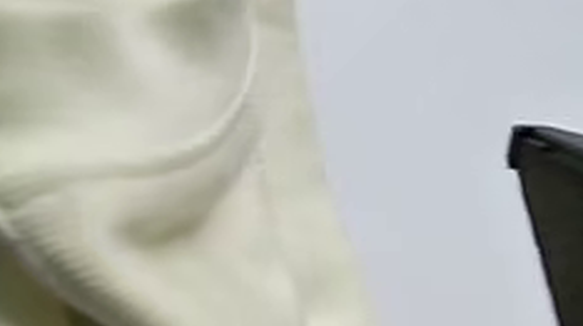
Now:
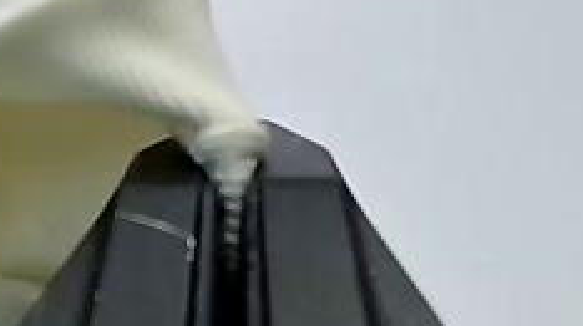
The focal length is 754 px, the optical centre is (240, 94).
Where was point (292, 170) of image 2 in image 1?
on the gripper
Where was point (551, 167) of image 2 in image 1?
out of view
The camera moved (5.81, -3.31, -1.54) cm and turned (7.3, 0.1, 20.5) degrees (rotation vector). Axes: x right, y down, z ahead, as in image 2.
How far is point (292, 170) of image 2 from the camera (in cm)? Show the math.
In image 1: it moves with the camera, so can't triangulate
Depth ≈ 7.9 cm
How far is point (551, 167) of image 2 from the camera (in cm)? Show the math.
In image 1: out of view, so can't triangulate
Depth ≈ 29.3 cm
